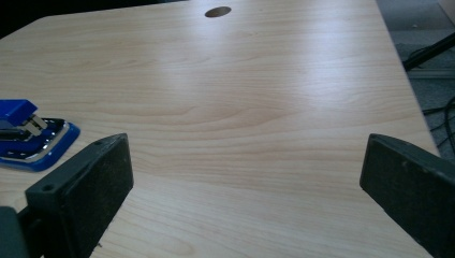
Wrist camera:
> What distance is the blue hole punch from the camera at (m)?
0.222 metres
